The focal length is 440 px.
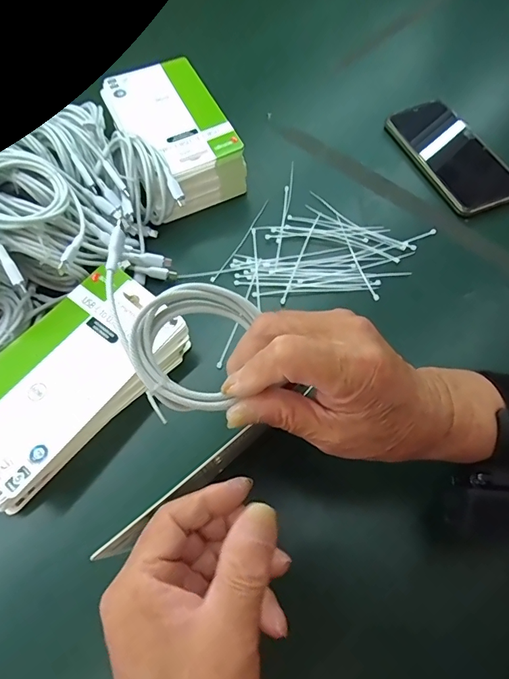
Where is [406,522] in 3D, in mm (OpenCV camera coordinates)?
(121, 146, 353)

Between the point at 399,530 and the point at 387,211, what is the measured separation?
30.5 centimetres

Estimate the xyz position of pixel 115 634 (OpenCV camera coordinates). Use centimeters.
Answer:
(-6.3, 13.3, 20.0)

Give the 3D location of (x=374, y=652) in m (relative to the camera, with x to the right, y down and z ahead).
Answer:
(0.087, 0.228, 0.323)

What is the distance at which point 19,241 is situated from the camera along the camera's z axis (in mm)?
357

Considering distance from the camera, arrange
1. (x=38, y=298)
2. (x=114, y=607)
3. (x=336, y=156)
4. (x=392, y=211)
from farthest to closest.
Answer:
1. (x=336, y=156)
2. (x=392, y=211)
3. (x=38, y=298)
4. (x=114, y=607)

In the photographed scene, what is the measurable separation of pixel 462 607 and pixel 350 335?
0.237 meters

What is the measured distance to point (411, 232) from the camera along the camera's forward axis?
0.443 metres

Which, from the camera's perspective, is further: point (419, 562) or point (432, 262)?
point (432, 262)

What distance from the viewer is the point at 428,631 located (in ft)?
1.053

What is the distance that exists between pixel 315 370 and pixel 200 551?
0.124 metres

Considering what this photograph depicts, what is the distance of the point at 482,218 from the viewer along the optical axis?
0.446 m

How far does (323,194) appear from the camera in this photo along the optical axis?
0.479 meters

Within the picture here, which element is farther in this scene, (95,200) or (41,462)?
(95,200)

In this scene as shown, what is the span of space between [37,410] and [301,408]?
0.213 metres

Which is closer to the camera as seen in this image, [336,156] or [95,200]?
[95,200]

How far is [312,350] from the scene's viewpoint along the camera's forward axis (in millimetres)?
214

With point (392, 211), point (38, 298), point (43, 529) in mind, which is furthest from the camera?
point (392, 211)

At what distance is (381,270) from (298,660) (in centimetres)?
32.9

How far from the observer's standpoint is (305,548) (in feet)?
1.194

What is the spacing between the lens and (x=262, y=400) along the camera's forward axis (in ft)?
0.790

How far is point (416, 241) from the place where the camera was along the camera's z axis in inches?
17.18

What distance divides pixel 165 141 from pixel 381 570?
0.443 m
